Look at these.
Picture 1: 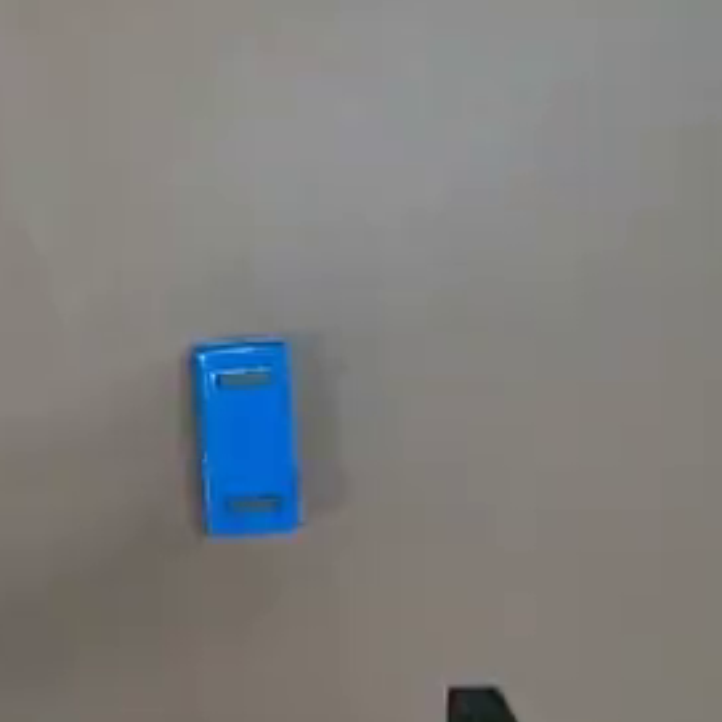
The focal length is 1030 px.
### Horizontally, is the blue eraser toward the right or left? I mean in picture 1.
Left

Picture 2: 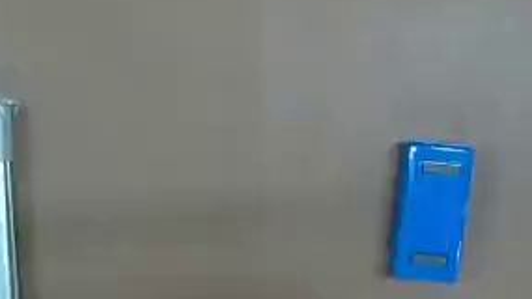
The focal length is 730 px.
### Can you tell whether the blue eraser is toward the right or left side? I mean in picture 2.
Right

